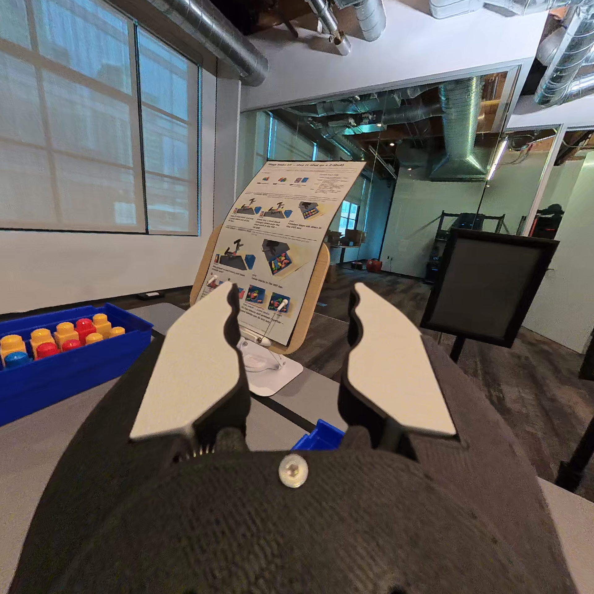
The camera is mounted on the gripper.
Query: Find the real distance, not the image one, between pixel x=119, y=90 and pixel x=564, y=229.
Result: ~5.57 m
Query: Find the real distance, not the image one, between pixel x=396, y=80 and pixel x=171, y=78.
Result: ~2.47 m
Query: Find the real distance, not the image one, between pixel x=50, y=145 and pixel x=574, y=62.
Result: ~4.33 m
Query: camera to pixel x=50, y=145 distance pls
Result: ~2.20 m
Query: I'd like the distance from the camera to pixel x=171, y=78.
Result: ~2.85 m
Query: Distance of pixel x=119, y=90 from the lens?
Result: ~2.50 m
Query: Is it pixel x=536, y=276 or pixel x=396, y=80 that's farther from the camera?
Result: Pixel x=396, y=80
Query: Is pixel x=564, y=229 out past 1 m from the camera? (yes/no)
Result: Yes
